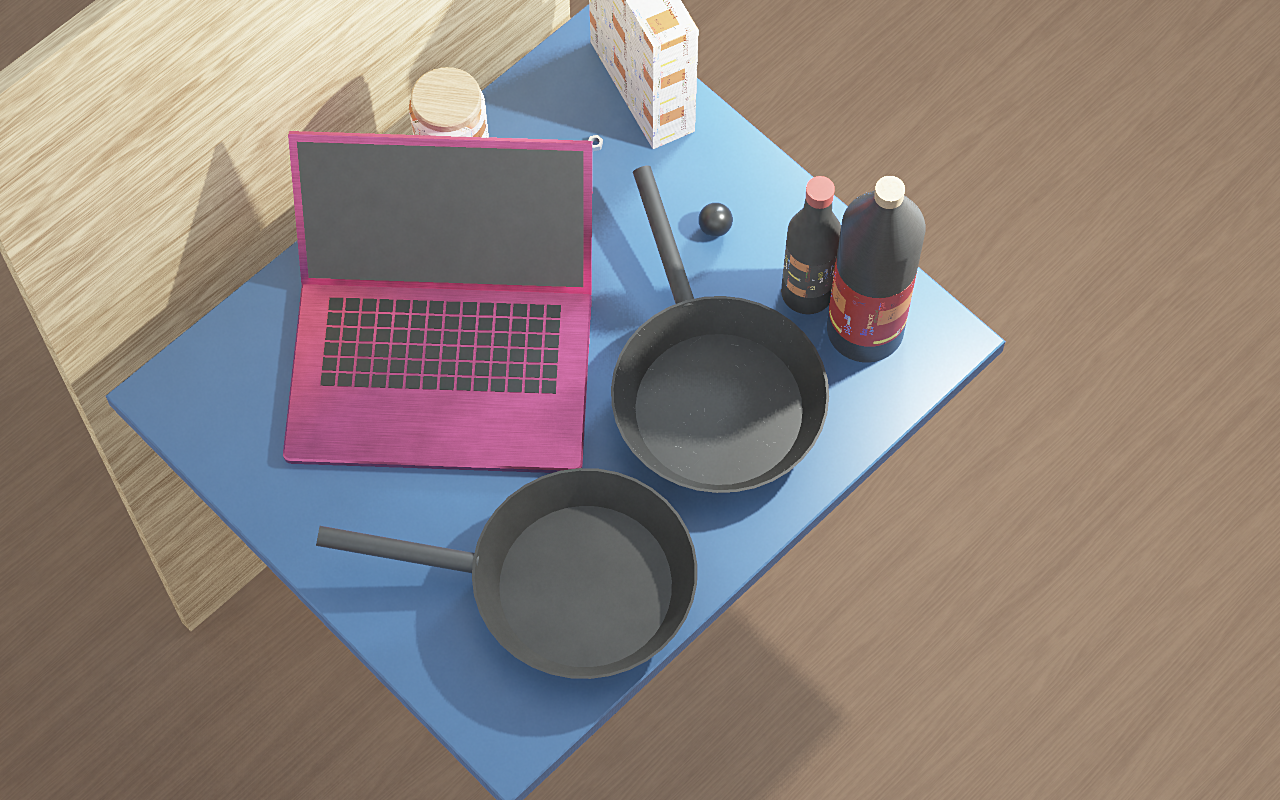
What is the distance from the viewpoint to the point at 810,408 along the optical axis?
8.924 ft

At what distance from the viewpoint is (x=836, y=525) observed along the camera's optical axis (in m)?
3.634

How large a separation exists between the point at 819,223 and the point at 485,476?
46.0 centimetres

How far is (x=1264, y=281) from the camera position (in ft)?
12.495

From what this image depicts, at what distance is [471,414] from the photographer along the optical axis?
2.725 m

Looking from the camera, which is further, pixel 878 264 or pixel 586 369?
pixel 586 369

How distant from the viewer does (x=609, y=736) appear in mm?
3496

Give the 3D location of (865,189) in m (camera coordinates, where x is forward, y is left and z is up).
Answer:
(3.880, -0.356, 0.332)

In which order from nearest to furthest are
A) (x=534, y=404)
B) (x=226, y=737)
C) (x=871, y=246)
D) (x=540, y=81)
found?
1. (x=871, y=246)
2. (x=534, y=404)
3. (x=540, y=81)
4. (x=226, y=737)

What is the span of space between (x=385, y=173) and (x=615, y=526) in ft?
1.515

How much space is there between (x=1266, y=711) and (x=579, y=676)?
1.359 metres

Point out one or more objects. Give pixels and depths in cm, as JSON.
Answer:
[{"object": "box", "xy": [650, 62], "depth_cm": 272.9}, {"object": "bottle", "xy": [811, 250], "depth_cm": 266.1}]

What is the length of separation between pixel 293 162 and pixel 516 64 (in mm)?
366

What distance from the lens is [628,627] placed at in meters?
2.625

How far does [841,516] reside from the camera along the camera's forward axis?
3.640 meters

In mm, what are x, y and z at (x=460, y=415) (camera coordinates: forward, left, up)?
(2724, 199, -17)

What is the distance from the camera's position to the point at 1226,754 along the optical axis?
3.482 metres

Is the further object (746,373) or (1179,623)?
(1179,623)
